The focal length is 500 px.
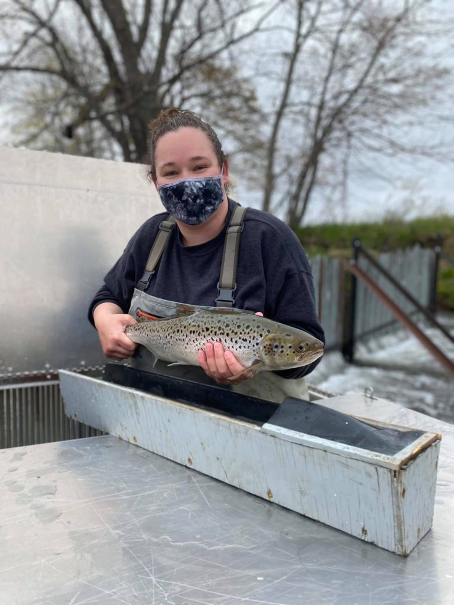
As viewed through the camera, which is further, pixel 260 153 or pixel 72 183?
pixel 260 153

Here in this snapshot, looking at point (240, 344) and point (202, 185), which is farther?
point (202, 185)

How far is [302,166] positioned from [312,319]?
34.5 ft

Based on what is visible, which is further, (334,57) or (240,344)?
(334,57)

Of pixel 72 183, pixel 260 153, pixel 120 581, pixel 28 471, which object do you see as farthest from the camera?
pixel 260 153

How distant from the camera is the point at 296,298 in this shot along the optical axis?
5.90 feet

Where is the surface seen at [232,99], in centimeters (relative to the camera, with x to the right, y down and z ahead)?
(9, -378, 930)

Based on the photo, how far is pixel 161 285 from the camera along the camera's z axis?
195cm

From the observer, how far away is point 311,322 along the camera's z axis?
1.77 m

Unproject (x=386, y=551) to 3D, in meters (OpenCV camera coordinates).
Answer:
(0.34, 0.52, 1.05)

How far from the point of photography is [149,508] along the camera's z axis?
122cm

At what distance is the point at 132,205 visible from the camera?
2.71 metres

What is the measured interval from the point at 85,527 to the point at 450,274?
1294 cm

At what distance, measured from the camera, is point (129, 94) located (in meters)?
8.73

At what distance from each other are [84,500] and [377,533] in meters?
0.70

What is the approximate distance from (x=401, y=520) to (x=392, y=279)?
226 inches

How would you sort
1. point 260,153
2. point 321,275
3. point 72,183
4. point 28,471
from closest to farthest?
point 28,471 < point 72,183 < point 321,275 < point 260,153

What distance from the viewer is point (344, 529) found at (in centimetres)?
112

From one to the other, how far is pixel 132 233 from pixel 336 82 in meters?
9.21

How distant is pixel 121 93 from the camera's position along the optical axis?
923 cm

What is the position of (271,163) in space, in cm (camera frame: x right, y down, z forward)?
(99, -309, 1109)

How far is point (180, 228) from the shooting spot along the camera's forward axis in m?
1.97

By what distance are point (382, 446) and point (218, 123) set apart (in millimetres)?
9399
